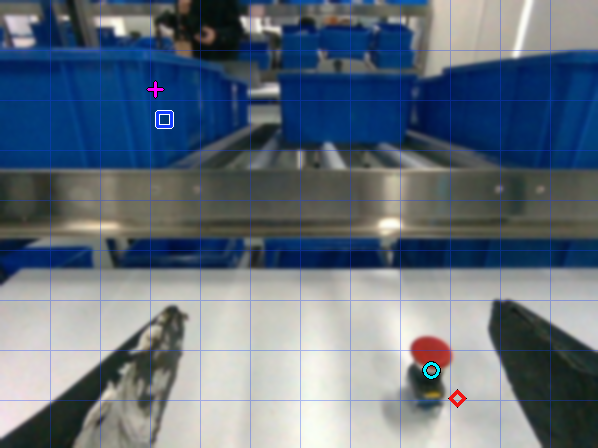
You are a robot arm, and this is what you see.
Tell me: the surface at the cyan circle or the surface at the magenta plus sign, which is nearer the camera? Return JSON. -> {"value": "surface at the cyan circle"}
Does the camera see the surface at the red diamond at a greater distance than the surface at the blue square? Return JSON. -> {"value": false}
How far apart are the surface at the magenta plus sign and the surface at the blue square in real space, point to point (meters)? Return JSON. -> {"value_m": 0.043}
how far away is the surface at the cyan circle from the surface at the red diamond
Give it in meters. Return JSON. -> {"value_m": 0.075}
